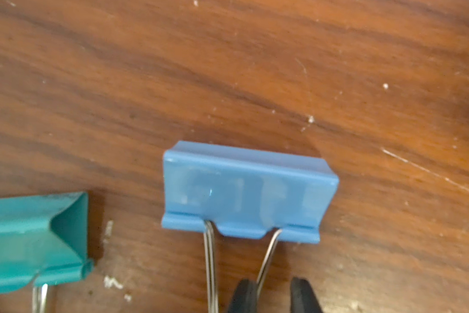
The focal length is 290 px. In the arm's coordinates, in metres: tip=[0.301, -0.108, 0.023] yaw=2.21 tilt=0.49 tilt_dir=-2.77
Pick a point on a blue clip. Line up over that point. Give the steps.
Blue clip: at (248, 194)
Going straight down, the gripper lands at: (266, 268)
Error right in the image ≈ -0.007 m
Error up in the image ≈ 0.028 m
Image right, in the arm's axes = (cos(yaw), sin(yaw)) = (cos(2.21), sin(2.21)) = (-0.597, 0.803)
Image up, in the arm's axes = (-sin(yaw), cos(yaw)) = (-0.803, -0.597)
Move = error right × image right + error up × image up = -0.007 × (-0.597, 0.803) + 0.028 × (-0.803, -0.597) = (-0.018, -0.022) m
New position = tip + move = (0.301, -0.108) + (-0.018, -0.022) = (0.283, -0.130) m
Distance to move = √((-0.018)² + (-0.022)²) = 0.028 m
Lined up to begin with (within 0.02 m)? 0.028 ≥ 0.02, so no
